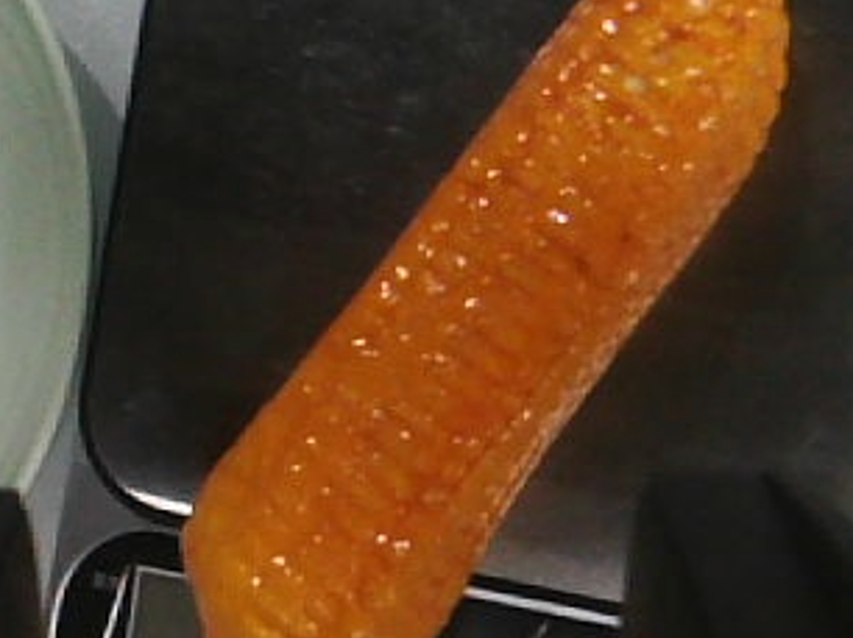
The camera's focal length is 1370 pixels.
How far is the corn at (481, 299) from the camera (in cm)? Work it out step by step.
Physical size ~ 3.5 cm
Opposite edges: (398, 243), (597, 377)
Apparent size = sqrt((597 - 398)**2 + (377 - 243)**2) = 240 px
Distance = focal length * physical size / apparent size = 1370 * 3.5 / 240 = 20.0 cm
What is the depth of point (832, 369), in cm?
22.1
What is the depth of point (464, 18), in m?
0.241
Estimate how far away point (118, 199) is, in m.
0.253
